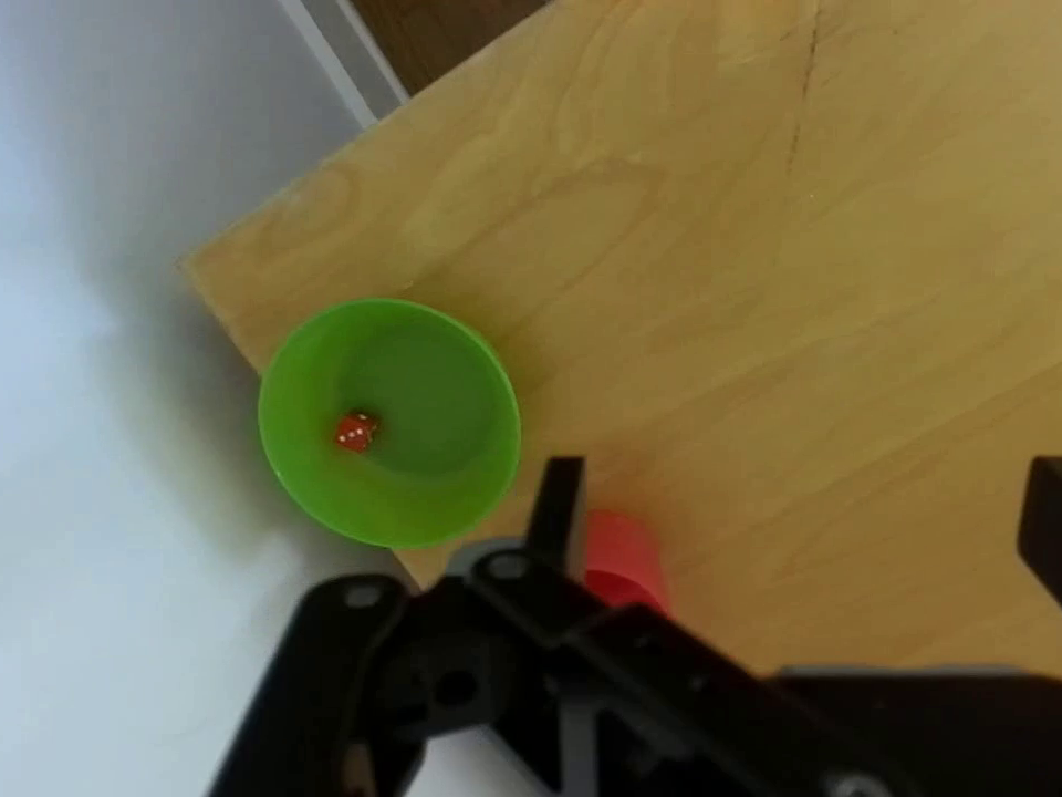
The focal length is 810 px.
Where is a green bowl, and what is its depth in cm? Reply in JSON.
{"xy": [429, 399], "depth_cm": 41.1}
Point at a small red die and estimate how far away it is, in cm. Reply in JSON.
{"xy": [354, 432], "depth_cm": 40.6}
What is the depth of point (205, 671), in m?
0.370
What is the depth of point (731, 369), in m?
0.405
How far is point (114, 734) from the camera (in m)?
0.320
